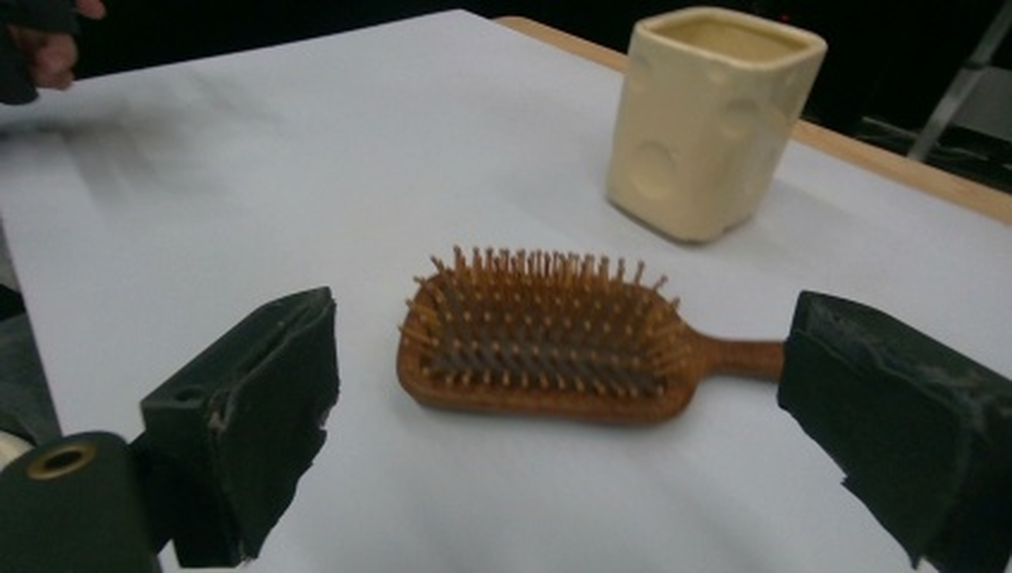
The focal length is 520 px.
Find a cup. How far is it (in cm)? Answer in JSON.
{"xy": [722, 72], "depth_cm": 24.4}
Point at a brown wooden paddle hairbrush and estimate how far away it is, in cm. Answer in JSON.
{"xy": [535, 337], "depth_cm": 21.5}
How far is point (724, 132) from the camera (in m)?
0.259
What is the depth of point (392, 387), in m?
0.231
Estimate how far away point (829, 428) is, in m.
0.079
